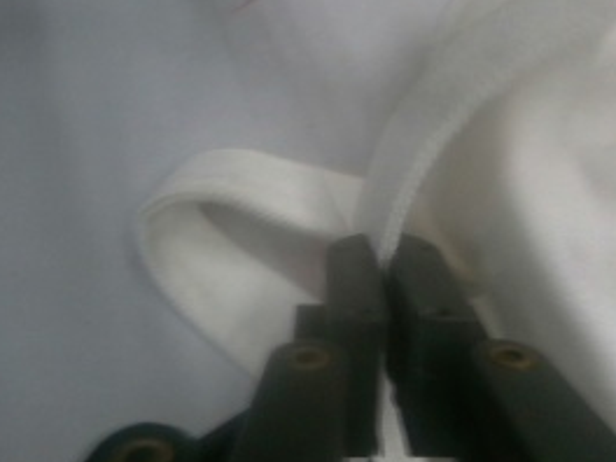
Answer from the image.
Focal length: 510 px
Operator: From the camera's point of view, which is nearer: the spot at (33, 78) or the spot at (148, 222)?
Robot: The spot at (148, 222)
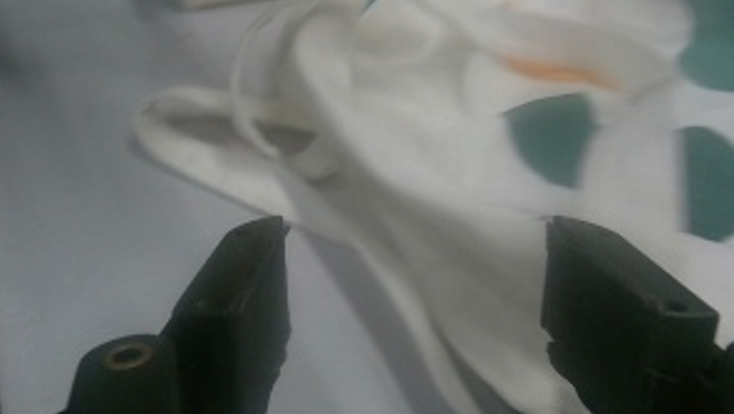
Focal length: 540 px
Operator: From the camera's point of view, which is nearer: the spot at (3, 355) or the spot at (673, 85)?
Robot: The spot at (3, 355)
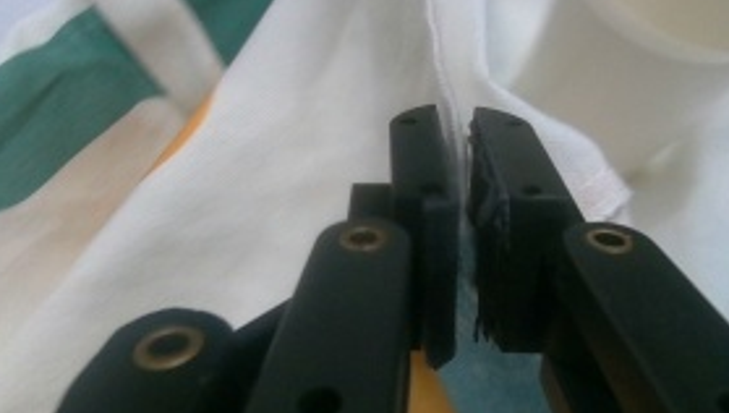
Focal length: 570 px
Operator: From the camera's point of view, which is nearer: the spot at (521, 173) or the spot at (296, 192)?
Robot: The spot at (521, 173)
